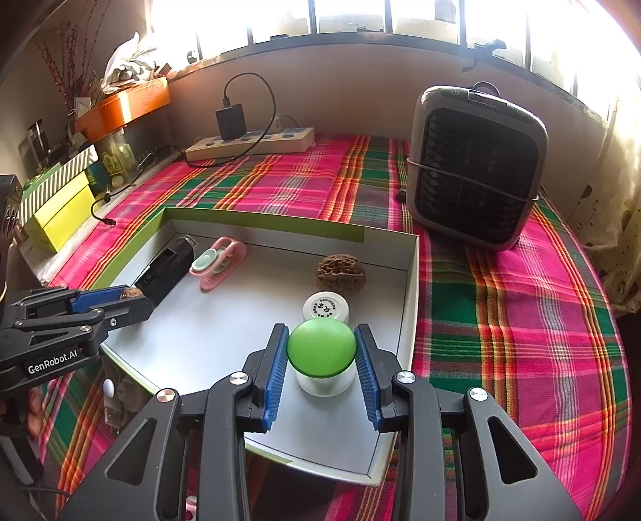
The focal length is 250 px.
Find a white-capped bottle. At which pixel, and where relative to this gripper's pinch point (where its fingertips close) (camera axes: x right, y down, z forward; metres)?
(325, 307), offset (0.003, -0.015, 0.012)

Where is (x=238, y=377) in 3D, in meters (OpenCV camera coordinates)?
(-0.028, 0.039, 0.079)

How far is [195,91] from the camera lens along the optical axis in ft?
1.35

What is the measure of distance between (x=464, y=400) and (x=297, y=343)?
0.08m

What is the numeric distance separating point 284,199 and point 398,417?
244 millimetres

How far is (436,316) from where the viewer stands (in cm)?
15.3

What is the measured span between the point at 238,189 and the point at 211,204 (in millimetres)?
43

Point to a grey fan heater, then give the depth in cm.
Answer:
[477, 168], 14.6 cm

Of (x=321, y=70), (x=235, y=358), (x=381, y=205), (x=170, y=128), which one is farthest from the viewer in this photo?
(x=170, y=128)

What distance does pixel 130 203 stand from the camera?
323 millimetres

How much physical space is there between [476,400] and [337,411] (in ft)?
0.25

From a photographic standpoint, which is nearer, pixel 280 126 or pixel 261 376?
pixel 261 376

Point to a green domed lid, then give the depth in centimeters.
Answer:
(323, 349), 10.9 centimeters

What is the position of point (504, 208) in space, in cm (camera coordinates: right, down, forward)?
(14.5, -4.7, 14.8)

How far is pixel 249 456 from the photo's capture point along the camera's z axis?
0.10m

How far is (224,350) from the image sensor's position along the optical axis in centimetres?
14.5

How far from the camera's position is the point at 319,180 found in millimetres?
292

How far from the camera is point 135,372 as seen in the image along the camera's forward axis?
12.8 cm

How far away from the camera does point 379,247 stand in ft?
0.57

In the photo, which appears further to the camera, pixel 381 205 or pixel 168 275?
pixel 381 205
